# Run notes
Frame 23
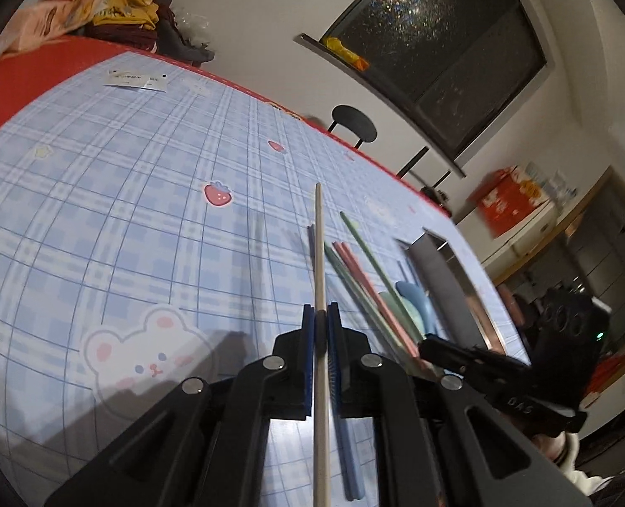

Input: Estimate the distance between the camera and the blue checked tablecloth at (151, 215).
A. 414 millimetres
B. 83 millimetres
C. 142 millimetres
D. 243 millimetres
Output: C
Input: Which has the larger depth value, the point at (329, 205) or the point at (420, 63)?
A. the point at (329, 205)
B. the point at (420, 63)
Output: B
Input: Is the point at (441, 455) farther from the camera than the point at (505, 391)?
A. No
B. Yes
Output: A
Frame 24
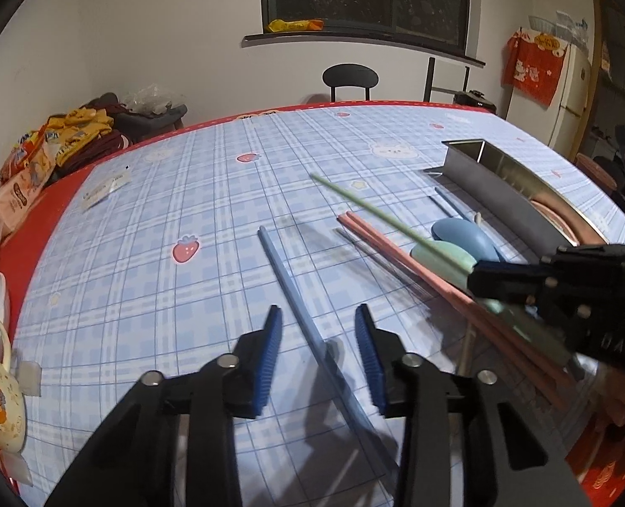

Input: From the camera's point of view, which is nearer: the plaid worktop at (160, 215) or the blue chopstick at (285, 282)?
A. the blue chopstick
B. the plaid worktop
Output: A
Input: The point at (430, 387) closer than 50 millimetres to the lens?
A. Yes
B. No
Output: B
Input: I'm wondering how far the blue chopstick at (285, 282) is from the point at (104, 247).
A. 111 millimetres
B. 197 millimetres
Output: B
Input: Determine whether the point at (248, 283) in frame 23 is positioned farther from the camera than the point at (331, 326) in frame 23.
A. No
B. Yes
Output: B
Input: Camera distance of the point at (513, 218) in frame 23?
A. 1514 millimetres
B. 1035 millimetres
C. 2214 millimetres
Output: A
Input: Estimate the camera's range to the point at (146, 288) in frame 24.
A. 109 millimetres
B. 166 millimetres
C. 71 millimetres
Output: B
